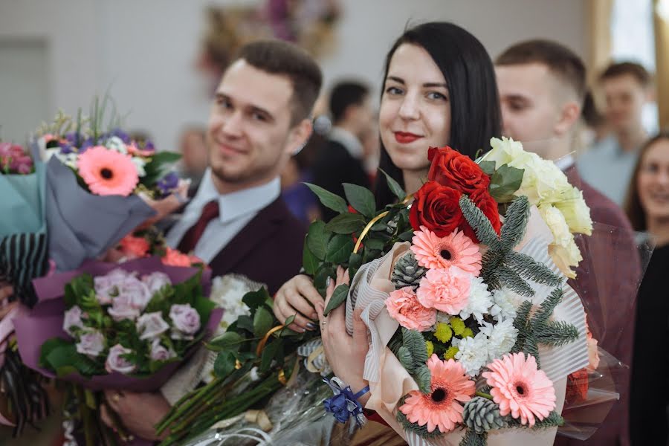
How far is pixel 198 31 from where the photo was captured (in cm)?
727

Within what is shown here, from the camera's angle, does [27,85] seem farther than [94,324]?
Yes

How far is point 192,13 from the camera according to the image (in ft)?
23.9

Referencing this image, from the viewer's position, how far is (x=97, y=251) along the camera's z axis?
186 cm

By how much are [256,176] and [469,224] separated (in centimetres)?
116

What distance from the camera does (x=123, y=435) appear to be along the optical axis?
6.17 feet

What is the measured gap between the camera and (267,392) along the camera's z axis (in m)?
1.57

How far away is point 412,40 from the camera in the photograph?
1.70 metres

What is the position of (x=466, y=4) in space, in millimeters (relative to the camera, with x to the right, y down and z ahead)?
(1337, -2210, 7199)

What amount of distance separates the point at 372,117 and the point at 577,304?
14.0 ft

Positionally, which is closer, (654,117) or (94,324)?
(94,324)

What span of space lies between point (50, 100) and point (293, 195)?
3.84 m

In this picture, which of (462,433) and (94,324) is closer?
(462,433)

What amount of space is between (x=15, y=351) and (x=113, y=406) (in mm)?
291

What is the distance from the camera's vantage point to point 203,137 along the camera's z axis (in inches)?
260

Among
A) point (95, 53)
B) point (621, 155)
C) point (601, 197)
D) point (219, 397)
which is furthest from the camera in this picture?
point (95, 53)

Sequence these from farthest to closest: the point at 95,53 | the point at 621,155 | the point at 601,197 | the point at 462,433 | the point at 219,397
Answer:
the point at 95,53 > the point at 621,155 > the point at 601,197 > the point at 219,397 > the point at 462,433

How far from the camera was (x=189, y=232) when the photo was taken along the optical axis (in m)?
2.27

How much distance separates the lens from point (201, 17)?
23.9ft

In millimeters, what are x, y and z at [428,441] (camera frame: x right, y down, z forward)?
(156, 364, 1181)

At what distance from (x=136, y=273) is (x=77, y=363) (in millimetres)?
256

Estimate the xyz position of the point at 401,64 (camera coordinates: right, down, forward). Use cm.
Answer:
(16, -38, 169)

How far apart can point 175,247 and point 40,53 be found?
5.88m
